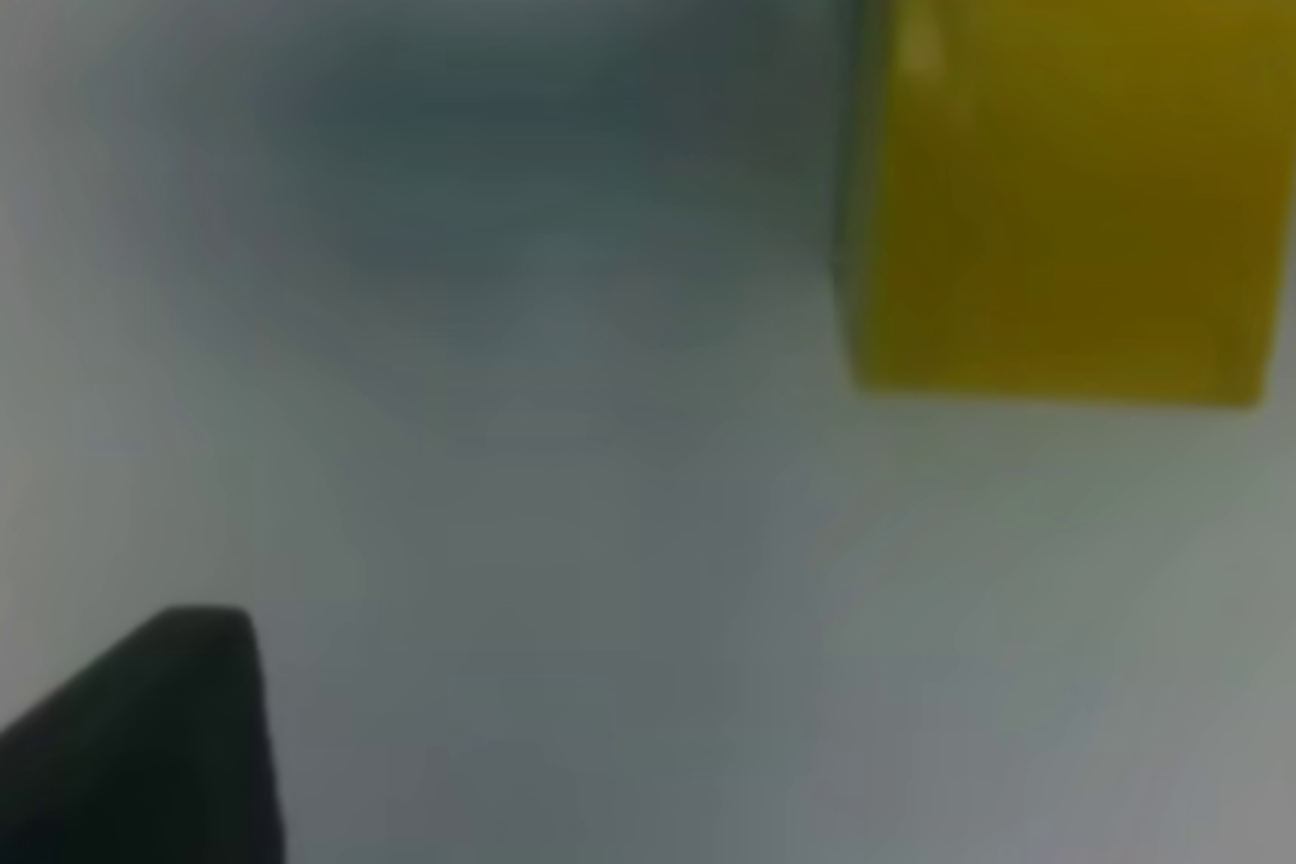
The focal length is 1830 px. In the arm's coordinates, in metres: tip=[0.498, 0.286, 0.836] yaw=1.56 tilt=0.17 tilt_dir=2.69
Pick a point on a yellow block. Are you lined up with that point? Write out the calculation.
Yellow block: at (1080, 179)
Where the gripper would land: (816, 285)
Gap right in the picture ≈ 0.022 m
Gap up in the picture ≈ 0.022 m
Picture right, in the arm's axes = (cos(yaw), sin(yaw)) = (cos(1.56), sin(1.56)) = (0.011, 1.000)
Picture up, in the arm's axes = (-sin(yaw), cos(yaw)) = (-1.000, 0.011)
Move = gap right · picture right + gap up · picture up = 0.022 · (0.011, 1.000) + 0.022 · (-1.000, 0.011) = (-0.022, 0.022) m
Goal = tip + move = (0.498, 0.286) + (-0.022, 0.022) = (0.476, 0.308) m
Length of the move = √((-0.022)² + 0.022²) = 0.031 m
Lined up (within 0.02 m)? 0.031 ≥ 0.02, so no
